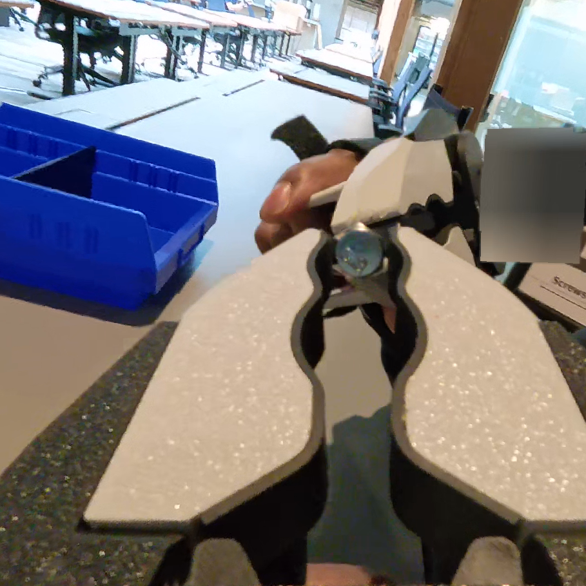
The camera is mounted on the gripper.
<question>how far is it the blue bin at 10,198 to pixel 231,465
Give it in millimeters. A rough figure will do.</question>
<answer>449</answer>
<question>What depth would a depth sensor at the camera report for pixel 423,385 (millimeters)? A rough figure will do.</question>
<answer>82</answer>
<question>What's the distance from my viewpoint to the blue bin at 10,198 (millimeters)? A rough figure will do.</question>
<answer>453</answer>
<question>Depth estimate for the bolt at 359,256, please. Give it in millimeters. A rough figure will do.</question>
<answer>134</answer>
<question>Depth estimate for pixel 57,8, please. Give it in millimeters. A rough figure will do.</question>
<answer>4069</answer>
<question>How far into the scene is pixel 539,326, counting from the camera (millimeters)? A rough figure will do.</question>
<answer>91</answer>
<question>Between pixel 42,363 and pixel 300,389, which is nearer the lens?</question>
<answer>pixel 300,389</answer>
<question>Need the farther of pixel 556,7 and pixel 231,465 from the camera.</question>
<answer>pixel 556,7</answer>
